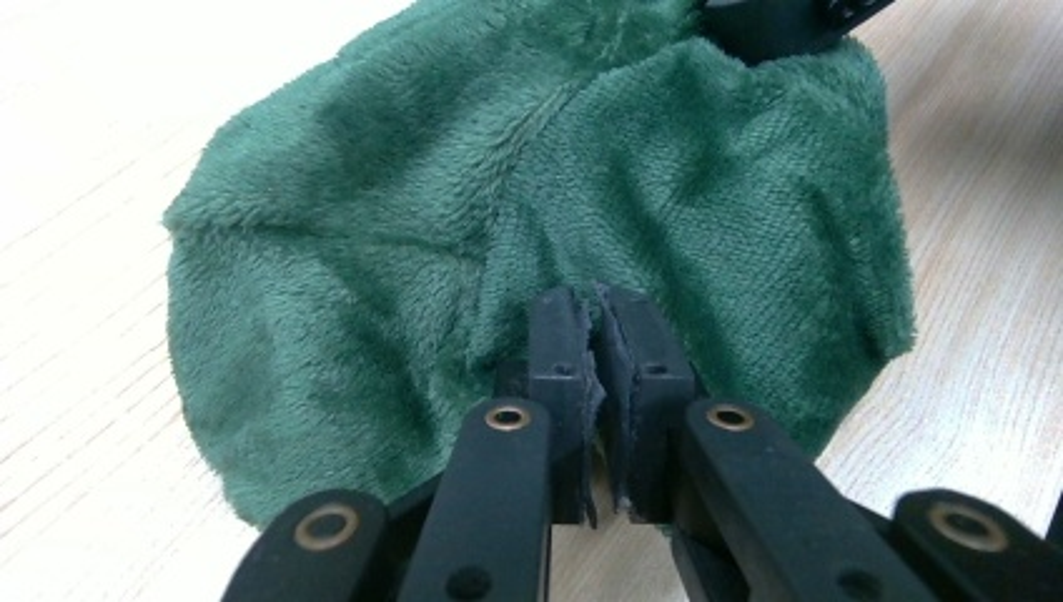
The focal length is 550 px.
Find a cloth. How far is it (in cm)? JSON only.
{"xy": [377, 252], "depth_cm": 11.0}
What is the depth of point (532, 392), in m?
0.075
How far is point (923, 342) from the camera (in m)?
0.154
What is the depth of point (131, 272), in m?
0.152
